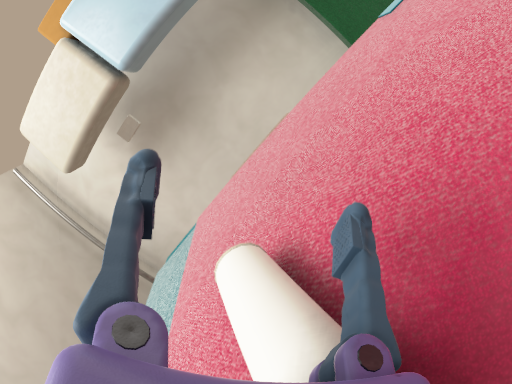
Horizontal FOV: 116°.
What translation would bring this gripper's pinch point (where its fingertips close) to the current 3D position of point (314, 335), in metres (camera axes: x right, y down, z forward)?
(0.034, 0.078, -0.012)

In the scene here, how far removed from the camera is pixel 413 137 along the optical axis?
23.0cm

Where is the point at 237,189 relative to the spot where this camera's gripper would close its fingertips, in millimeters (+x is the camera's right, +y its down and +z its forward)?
(-49, -10, 550)

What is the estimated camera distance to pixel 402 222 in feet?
0.606

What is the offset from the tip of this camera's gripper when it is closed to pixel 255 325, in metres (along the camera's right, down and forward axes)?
(0.001, 0.088, 0.020)

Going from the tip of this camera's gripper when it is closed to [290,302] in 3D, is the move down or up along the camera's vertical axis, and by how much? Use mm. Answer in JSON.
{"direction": "down", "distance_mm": 73}

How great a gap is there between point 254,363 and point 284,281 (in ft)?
0.248

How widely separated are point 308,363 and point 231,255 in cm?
17.5

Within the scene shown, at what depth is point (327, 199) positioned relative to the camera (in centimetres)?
30.2

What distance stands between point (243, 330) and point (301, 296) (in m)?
0.049

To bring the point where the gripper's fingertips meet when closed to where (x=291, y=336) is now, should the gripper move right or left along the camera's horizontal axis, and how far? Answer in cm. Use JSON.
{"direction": "right", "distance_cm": 2.2}

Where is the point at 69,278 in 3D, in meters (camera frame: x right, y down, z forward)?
(-1.606, 0.745, 1.675)

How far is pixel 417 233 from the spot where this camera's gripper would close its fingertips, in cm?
13.2

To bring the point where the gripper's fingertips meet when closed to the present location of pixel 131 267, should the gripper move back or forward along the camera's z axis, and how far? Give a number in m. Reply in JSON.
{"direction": "back", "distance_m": 0.069}

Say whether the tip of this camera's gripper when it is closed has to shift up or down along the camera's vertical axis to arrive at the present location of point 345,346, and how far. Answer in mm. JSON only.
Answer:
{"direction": "down", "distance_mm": 41}

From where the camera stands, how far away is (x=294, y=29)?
1.822m

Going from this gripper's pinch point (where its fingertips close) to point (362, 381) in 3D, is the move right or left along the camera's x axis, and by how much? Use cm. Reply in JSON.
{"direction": "right", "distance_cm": 2.5}

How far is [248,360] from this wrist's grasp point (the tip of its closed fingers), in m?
0.109

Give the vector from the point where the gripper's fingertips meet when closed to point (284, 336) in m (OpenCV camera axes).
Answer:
(0.018, 0.082, -0.004)

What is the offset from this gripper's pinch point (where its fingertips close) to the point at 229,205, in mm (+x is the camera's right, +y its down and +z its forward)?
(-67, 32, 514)
